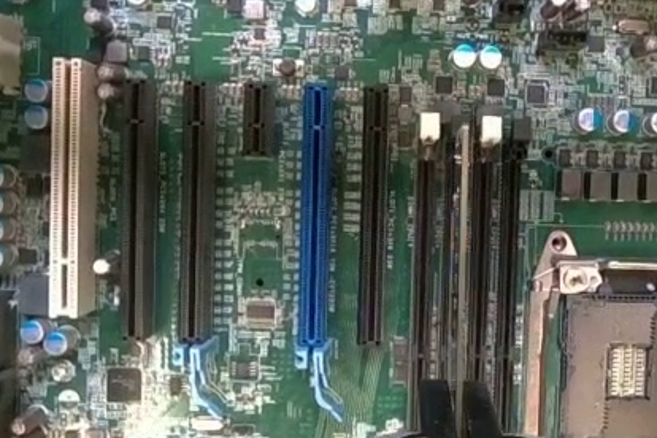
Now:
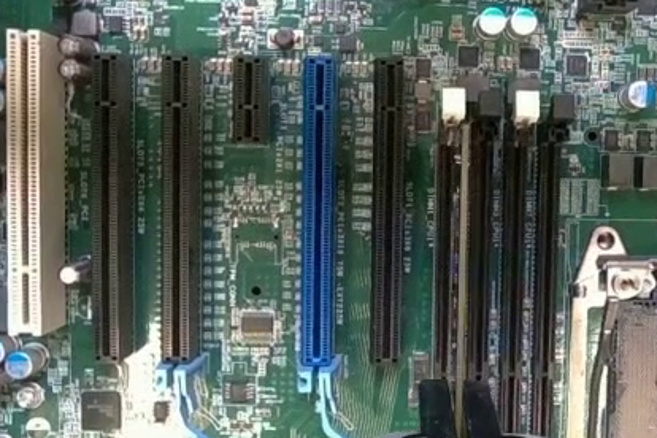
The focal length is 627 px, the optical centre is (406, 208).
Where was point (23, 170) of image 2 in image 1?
[64, 177]
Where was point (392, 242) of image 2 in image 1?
[377, 241]
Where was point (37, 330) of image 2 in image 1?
[73, 314]
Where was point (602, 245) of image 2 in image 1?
[556, 247]
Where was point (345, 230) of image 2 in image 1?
[337, 232]
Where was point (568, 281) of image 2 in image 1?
[527, 277]
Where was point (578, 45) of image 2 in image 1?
[537, 76]
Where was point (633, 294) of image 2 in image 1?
[582, 289]
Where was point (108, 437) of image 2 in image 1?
[130, 407]
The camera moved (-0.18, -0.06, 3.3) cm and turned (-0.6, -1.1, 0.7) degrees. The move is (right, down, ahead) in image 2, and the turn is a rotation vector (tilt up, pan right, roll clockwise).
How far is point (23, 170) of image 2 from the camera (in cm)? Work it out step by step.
In image 1: (64, 177)
Lens distortion: small
Without the rotation = (64, 177) rotated by (0.6, 1.1, -0.7) degrees = (79, 175)
Disparity in x = 79 - 23 = 56 px
Pixels from centre = 79 - 406 = -327 px
Depth = (focal length × move right - pixels from centre × move ahead) / disparity = (627 × (-0.18) - (-327) × 3.3) / 56 = (-112.86 - (-1079.1)) / 56 = 966.24 / 56 = 17.3 cm
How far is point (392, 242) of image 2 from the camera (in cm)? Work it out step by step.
In image 1: (377, 241)
Lens distortion: small
Without the rotation = (377, 241) rotated by (0.6, 1.1, -0.7) degrees = (389, 235)
Disparity in y = 235 - 242 = -7 px, too small to triangulate
Estimated depth ≈ 18.8 cm
